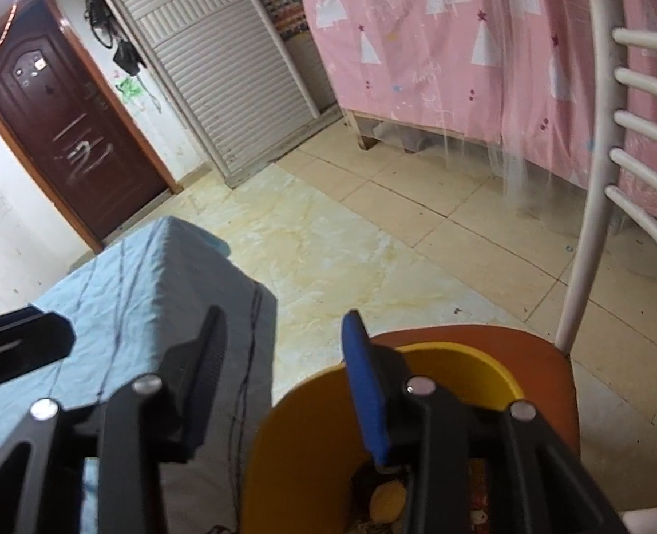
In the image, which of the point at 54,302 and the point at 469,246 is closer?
the point at 54,302

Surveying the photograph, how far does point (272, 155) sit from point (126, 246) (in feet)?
6.40

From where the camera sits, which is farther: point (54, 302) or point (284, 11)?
point (284, 11)

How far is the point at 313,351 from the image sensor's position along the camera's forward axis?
110.3cm

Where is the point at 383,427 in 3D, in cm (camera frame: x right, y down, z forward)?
(1.3, 3.7, 7.4)

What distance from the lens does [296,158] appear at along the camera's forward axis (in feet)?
6.87

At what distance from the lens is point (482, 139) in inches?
41.70

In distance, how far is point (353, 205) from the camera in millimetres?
1537

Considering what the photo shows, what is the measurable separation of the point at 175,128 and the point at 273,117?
0.82m

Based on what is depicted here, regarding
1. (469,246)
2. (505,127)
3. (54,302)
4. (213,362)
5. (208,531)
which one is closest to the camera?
(213,362)

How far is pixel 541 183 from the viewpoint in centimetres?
95.5

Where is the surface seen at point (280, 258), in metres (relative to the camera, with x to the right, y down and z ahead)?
(-0.204, -0.036, 1.484)

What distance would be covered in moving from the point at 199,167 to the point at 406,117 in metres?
1.82

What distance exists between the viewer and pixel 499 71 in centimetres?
84.3

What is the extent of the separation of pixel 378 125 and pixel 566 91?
3.805ft

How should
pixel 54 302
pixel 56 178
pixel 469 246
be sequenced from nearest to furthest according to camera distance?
pixel 54 302 → pixel 469 246 → pixel 56 178

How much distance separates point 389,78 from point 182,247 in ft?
4.11

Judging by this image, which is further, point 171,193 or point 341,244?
point 171,193

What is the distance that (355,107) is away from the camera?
61.30 inches

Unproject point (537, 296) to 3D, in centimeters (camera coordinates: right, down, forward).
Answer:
(61.6, 9.8, 90.2)

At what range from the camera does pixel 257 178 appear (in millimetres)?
2106

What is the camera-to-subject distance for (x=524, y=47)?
72.6 cm

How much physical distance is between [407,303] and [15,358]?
1075mm
